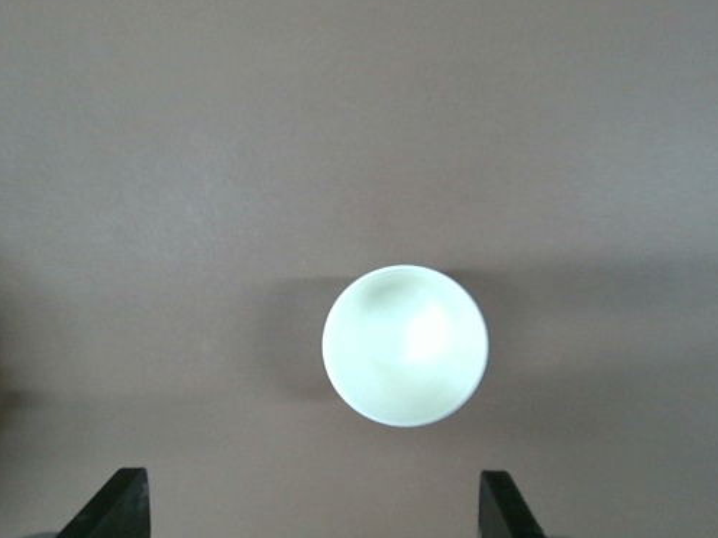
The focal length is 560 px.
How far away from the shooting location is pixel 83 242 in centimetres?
34.5

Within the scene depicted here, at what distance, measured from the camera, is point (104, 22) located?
33.9cm

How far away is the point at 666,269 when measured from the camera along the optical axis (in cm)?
34.1

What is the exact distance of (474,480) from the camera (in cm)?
34.8

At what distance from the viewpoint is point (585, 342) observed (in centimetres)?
34.4

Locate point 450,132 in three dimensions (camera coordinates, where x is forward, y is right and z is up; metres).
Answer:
(0.339, 0.055, 0.082)

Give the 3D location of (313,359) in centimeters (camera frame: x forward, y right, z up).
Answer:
(34.6, -2.8, -5.6)

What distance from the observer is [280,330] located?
34.6cm

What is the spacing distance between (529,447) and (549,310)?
3.42 inches

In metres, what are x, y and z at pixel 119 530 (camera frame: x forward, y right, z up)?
(0.131, -0.058, -0.063)

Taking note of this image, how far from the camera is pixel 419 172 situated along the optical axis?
0.341 m

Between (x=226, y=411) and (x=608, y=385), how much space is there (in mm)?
238

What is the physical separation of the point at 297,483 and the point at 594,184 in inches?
10.23

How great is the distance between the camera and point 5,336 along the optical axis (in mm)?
348

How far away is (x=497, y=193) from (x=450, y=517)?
0.204m

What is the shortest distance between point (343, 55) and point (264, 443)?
24.3 centimetres

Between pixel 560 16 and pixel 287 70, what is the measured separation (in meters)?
0.164

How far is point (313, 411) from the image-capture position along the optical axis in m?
0.348
